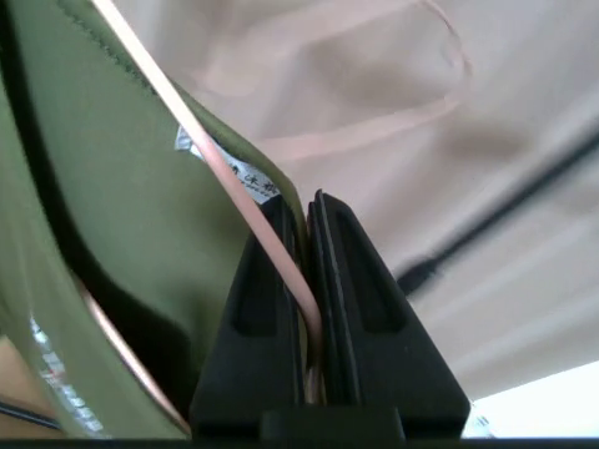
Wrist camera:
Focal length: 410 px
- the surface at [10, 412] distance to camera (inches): 30
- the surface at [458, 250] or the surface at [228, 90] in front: surface at [228, 90]
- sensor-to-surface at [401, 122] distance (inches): 24
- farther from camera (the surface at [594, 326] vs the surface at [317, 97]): surface at [594, 326]
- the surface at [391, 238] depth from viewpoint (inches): 32
